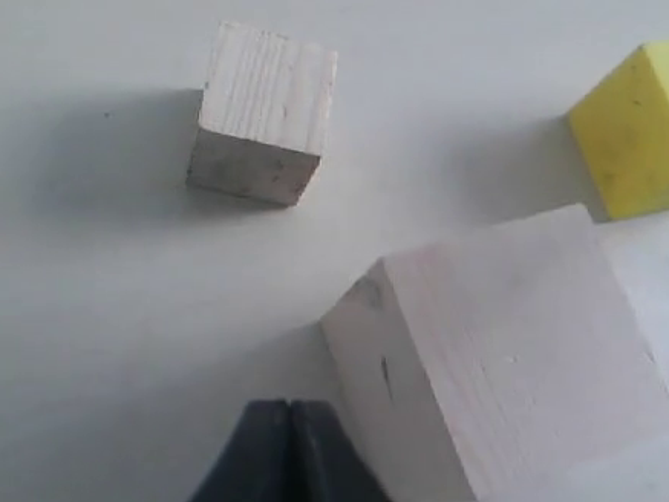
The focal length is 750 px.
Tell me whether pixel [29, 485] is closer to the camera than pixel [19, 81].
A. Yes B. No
A
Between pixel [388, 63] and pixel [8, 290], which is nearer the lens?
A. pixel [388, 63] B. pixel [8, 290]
B
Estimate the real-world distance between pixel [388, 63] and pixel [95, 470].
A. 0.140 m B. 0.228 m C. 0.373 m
B
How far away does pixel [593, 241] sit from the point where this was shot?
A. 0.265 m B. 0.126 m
A
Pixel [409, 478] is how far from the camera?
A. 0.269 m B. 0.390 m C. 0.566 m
A
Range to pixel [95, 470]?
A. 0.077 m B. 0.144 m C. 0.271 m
C
